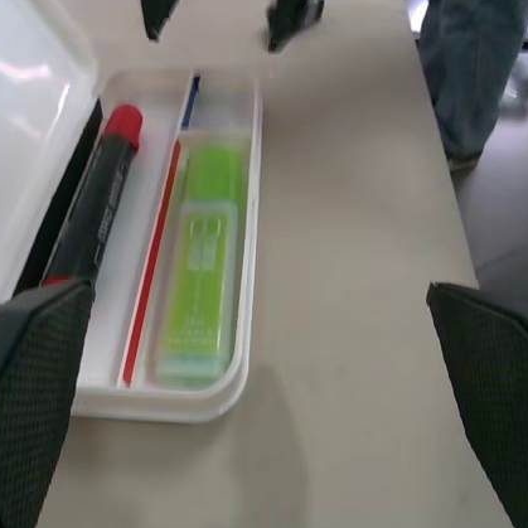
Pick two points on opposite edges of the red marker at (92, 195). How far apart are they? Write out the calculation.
Physical span: about 1.9 cm
Edges: (78, 191), (119, 204)
Span in the image = sqrt((119 - 78)^2 + (204 - 191)^2) = 43 px
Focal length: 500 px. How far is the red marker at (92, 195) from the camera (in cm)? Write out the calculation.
Depth = focal length * physical span / span in the image = 500 * 1.9 / 43 = 22.1 cm
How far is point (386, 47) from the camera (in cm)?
31.6
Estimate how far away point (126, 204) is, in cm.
22.9
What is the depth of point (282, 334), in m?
0.182
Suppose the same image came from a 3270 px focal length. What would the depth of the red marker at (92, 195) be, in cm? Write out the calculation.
Depth = focal length * physical span / span in the image = 3270 * 1.9 / 43 = 144.5 cm
